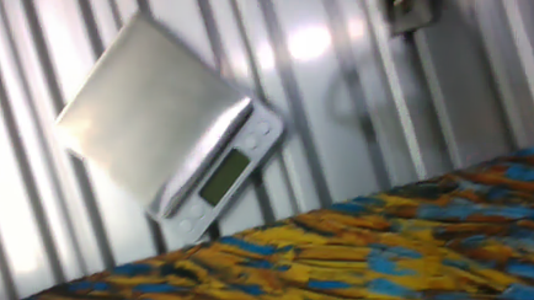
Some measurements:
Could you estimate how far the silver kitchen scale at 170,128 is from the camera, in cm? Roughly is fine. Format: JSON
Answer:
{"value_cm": 36}
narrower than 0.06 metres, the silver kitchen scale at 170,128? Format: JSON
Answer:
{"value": false}
